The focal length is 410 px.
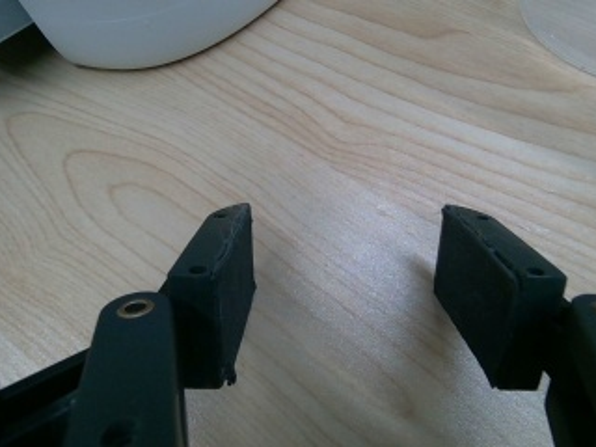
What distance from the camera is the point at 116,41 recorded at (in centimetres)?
13.6

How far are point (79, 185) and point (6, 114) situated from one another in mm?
44

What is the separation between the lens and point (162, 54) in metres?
0.145

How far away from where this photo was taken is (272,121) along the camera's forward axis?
0.137 metres

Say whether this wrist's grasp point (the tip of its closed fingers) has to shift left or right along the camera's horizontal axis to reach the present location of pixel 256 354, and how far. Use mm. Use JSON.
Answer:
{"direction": "left", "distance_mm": 23}

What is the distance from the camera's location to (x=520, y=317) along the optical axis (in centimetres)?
6.7

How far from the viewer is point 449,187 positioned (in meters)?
0.122

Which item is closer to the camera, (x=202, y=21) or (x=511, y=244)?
(x=511, y=244)

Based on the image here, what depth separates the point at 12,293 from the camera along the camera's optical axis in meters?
0.111

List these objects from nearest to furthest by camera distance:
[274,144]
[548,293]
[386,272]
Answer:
[548,293] → [386,272] → [274,144]

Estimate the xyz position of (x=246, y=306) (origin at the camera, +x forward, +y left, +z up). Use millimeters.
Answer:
(86, 11, -18)

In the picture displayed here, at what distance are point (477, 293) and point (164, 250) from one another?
0.082 meters

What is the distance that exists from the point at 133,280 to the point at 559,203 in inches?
4.94

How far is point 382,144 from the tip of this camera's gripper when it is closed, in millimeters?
40

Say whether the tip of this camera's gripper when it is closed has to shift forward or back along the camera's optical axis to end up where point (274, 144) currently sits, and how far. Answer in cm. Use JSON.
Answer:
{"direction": "forward", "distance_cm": 2.0}

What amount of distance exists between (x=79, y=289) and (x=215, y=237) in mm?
58

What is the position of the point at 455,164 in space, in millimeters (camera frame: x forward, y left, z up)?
(126, -50, 19)

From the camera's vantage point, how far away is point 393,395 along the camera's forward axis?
9.5 cm

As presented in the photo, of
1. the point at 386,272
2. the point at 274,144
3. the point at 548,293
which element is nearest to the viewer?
the point at 548,293

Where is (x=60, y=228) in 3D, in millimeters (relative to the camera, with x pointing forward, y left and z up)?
(120, 69, -1)

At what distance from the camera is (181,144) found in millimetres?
133

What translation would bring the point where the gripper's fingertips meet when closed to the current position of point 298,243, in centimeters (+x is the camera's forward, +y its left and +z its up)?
(0.3, 1.2, 0.1)

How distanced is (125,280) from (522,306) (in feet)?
0.315

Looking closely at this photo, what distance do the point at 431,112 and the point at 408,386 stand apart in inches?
3.52

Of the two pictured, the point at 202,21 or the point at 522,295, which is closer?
the point at 522,295

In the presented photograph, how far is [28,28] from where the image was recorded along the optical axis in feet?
0.535

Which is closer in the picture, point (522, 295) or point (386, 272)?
point (522, 295)
